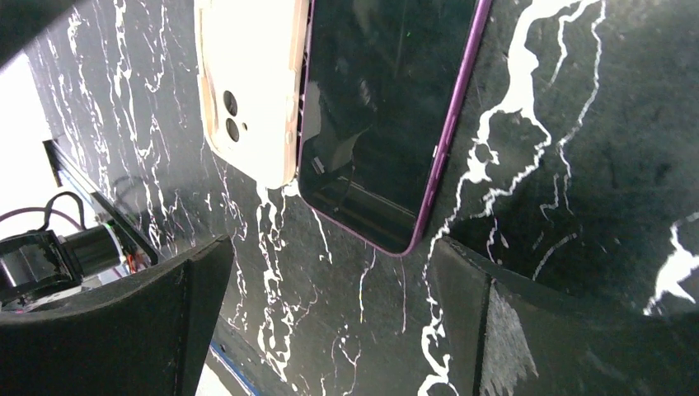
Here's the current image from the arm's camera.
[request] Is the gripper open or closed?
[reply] It is open.
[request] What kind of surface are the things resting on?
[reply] They are on a dark, marble-patterned surface with white veins.
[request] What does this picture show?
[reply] Two dark gripper fingers reach toward a dark-faced, phone-like object with a purple edge, which lies next to a pale, phone-shaped object with two round holes or lenses.
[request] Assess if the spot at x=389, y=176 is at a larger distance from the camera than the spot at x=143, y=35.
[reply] no
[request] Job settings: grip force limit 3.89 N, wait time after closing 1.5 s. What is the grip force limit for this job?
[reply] 3.89 N
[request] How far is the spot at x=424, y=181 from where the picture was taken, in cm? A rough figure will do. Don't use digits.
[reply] fourteen centimetres
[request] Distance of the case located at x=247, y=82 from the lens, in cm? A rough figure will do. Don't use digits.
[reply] twenty centimetres
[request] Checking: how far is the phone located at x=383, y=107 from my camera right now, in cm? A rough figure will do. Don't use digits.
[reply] fifteen centimetres
